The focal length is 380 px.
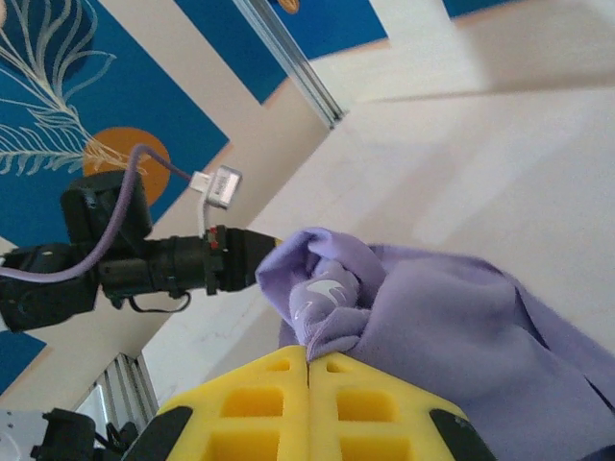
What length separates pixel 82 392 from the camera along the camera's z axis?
2.488ft

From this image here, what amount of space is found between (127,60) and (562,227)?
2.391 feet

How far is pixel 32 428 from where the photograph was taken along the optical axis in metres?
0.437

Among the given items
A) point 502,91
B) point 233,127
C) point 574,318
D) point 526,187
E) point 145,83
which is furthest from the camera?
point 233,127

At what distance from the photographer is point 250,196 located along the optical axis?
2.869 feet

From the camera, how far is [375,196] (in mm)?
598

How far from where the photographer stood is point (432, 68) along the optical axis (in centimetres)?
63.1

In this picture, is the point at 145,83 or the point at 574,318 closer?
the point at 574,318

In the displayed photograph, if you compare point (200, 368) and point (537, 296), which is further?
point (200, 368)

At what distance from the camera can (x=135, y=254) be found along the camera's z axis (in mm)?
365

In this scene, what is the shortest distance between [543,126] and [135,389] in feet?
2.510

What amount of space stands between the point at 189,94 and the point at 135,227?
0.489 metres

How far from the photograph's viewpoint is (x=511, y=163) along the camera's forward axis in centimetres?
46.9

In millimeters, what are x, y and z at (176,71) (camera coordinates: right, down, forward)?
(-253, -311, 733)

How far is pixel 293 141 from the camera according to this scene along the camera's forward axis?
2.979ft

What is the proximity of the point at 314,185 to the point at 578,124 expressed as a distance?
1.394 feet

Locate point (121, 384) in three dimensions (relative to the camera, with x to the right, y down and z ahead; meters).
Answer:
(-0.344, 0.288, 0.700)

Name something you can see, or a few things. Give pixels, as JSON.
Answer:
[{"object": "lavender t-shirt", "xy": [452, 317]}]
